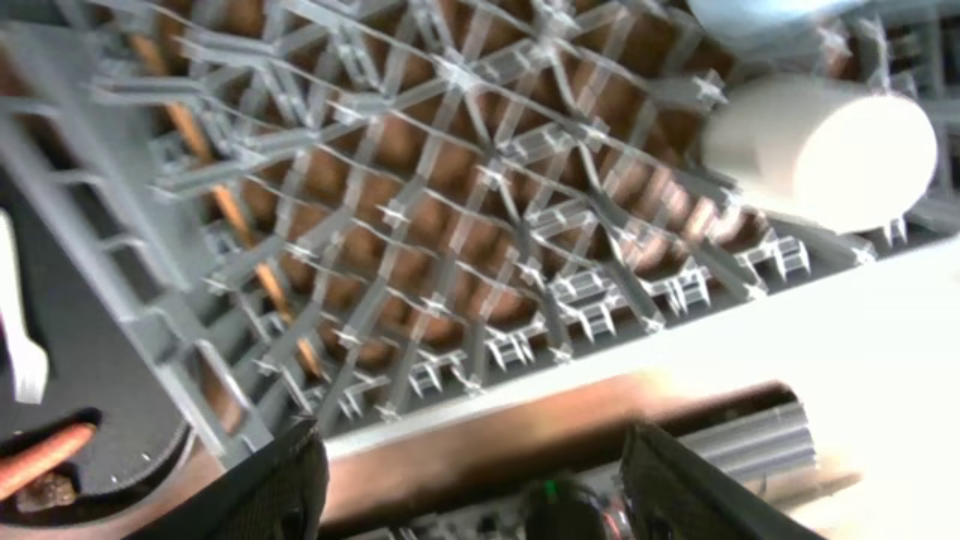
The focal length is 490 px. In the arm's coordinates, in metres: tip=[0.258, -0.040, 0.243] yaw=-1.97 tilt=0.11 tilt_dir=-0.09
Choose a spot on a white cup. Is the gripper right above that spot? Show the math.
White cup: at (821, 144)
Where the gripper would land: (490, 204)
Offset right in the picture ~ 0.140 m
Offset up in the picture ~ 0.048 m
Picture right, in the arm's axes = (cos(yaw), sin(yaw)) = (cos(-1.97), sin(-1.97)) = (-0.389, -0.921)
Picture up, in the arm's axes = (-sin(yaw), cos(yaw)) = (0.921, -0.389)
Move = offset right * picture right + offset up * picture up = 0.140 * (-0.389, -0.921) + 0.048 * (0.921, -0.389) = (-0.010, -0.148) m
Target = tip + move = (0.258, -0.040) + (-0.010, -0.148) = (0.248, -0.188) m
Length of the move = sqrt((-0.010)**2 + (-0.148)**2) = 0.148 m
Lined up (within 0.02 m)? 0.148 >= 0.02, so no
